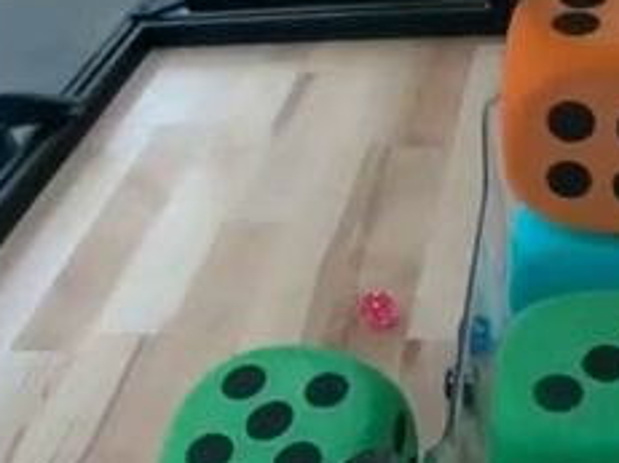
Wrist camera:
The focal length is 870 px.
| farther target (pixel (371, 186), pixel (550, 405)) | Pixel (371, 186) |
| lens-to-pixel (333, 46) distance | 28 inches |
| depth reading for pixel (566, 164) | 12 inches |
